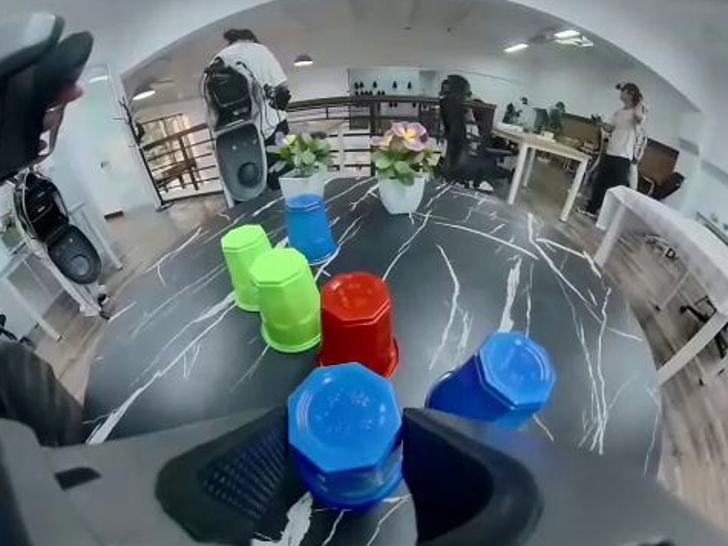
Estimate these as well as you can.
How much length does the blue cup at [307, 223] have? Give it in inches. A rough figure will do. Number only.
3
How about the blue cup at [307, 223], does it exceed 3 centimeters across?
Yes.
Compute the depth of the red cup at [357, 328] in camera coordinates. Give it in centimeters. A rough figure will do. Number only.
14
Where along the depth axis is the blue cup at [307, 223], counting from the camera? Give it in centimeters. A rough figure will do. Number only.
28
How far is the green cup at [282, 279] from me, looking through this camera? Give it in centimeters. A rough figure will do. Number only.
17
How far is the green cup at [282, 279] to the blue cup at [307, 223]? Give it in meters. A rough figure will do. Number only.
0.13
